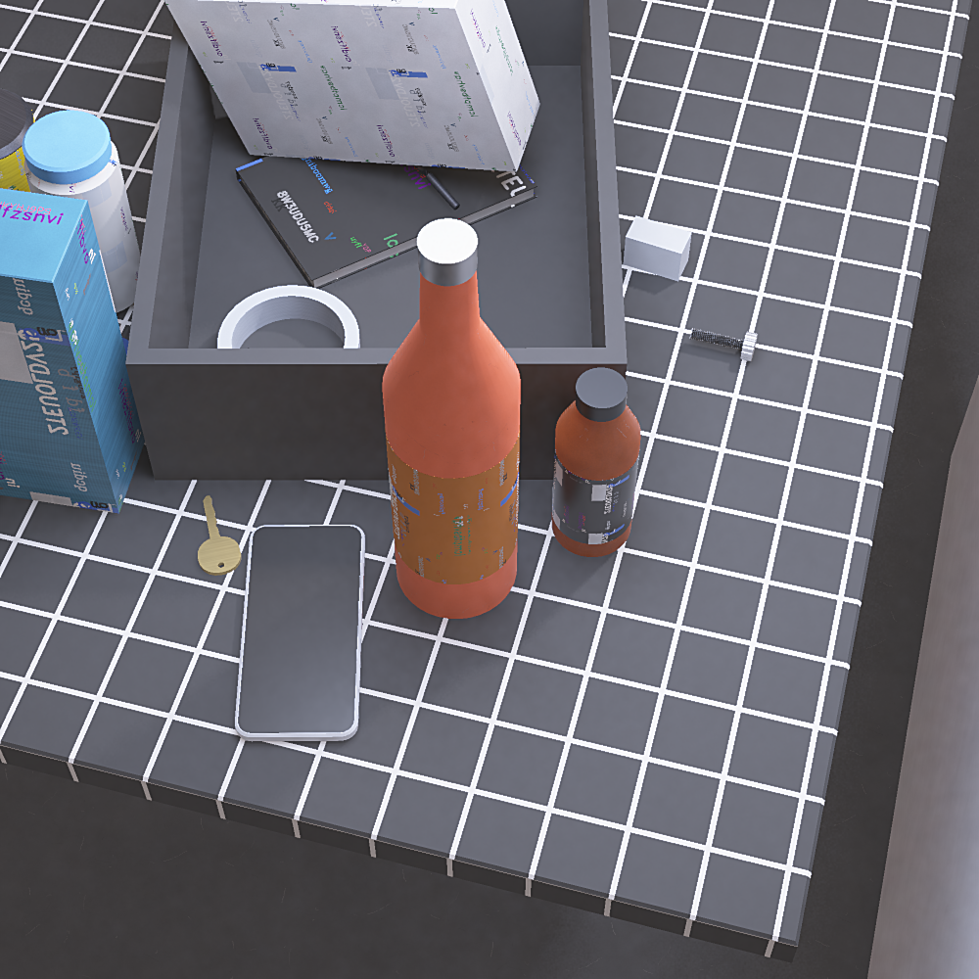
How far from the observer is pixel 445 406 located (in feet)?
3.281

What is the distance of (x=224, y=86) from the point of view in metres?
1.311

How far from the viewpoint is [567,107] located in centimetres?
141.7

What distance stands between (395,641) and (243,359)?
0.195 m

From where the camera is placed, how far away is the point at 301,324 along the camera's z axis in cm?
129.5

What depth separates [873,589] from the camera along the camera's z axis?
7.180 ft

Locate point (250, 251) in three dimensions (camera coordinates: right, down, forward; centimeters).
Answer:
(-17.0, -16.9, 133.4)

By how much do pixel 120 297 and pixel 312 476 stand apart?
19.7 centimetres

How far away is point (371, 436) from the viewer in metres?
1.184

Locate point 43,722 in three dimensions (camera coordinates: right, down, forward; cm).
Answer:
(-26.6, 13.9, 112.1)

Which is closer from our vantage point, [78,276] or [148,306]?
[78,276]

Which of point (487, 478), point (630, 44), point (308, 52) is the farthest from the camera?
point (630, 44)

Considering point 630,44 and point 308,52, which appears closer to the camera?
point 308,52

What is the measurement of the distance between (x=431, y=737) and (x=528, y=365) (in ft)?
0.751

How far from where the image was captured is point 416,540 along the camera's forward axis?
110.4cm

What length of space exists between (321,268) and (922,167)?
450 millimetres

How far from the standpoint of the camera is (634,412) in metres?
1.255
